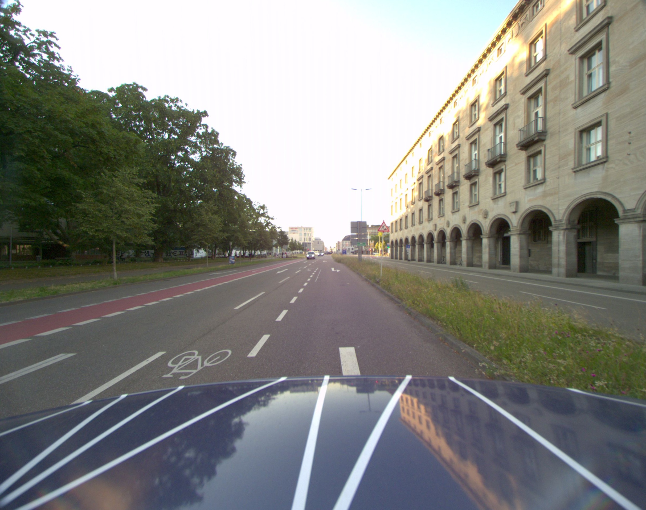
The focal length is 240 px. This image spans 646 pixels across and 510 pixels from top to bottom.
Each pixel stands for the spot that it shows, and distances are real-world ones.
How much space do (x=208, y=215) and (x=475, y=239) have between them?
102 feet

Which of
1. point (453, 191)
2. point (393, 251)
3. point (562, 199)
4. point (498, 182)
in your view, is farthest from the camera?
point (393, 251)

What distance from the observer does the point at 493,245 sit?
22.0 metres

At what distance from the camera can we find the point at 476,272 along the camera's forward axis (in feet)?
69.5

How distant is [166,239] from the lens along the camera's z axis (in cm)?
2704

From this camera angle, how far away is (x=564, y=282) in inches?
540

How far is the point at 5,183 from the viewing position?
35.3ft

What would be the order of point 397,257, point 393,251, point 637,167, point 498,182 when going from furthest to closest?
point 393,251 > point 397,257 > point 498,182 > point 637,167

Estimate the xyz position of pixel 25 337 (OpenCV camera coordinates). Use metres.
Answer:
(-6.40, 1.77, 5.33)

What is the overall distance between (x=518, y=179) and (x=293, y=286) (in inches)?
759

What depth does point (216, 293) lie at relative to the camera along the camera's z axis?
10638 mm

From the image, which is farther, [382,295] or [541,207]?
[541,207]

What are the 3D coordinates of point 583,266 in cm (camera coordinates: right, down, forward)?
(1905, 86, 1740)

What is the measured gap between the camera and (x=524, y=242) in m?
18.3

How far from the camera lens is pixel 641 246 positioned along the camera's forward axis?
11166 mm

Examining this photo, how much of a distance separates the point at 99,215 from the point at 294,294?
1194cm

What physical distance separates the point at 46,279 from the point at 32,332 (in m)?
12.9

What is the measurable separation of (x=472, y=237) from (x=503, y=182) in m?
6.63

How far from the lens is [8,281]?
1338 cm

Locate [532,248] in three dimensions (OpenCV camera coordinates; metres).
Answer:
(18.76, -0.54, 21.35)

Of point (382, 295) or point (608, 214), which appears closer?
point (382, 295)

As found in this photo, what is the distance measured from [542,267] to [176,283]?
28.1 meters

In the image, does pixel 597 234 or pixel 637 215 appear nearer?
pixel 637 215
